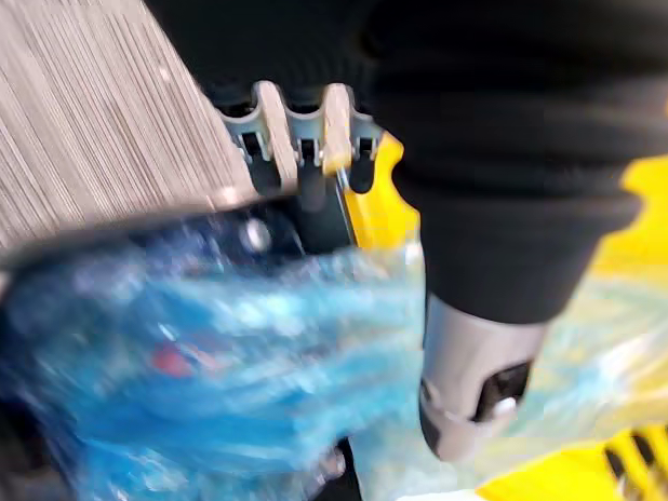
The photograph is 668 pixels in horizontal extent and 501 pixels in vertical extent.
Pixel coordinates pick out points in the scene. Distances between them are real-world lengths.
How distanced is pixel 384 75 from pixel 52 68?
0.625 m

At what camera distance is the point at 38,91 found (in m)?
0.462

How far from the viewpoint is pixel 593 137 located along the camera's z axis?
45 millimetres

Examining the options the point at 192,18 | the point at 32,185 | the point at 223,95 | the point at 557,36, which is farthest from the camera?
the point at 32,185

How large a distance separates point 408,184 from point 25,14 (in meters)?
0.665

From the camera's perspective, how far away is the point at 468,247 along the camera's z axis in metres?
0.059

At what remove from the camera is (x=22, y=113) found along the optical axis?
17.60 inches

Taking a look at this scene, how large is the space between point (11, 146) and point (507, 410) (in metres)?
0.609

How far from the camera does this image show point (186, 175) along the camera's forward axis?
0.598 metres

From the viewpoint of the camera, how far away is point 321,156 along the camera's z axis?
0.179 metres

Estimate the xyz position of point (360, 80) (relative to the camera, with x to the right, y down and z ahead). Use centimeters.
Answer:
(0.5, -3.4, 6.6)

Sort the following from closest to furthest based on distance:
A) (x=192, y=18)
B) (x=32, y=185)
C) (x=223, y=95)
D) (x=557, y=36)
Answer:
(x=557, y=36), (x=192, y=18), (x=223, y=95), (x=32, y=185)

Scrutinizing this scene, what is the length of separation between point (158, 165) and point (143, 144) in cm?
3.8

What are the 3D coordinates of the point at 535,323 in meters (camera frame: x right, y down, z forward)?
(0.040, 0.014, 0.063)

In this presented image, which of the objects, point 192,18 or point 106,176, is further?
point 106,176

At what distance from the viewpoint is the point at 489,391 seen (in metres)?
0.070

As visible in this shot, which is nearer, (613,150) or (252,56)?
(613,150)

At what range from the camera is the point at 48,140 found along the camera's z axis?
0.466m

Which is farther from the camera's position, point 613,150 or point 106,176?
point 106,176

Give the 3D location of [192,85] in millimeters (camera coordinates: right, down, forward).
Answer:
(-261, -305, 624)

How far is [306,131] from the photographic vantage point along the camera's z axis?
16.2cm

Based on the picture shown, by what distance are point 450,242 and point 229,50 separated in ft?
0.198
